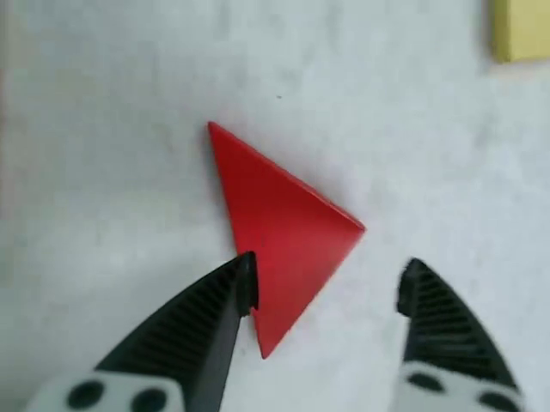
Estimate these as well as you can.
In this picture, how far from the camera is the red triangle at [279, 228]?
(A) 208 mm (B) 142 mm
(B)
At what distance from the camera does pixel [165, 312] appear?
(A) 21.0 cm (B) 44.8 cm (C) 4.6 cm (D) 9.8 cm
(D)
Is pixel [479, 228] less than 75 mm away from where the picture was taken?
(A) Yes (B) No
(B)
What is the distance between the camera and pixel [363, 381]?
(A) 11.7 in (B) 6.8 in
(B)
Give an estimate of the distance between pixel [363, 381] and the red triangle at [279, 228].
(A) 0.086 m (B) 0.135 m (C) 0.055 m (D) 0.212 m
(A)
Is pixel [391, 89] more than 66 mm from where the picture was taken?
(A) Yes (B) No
(A)
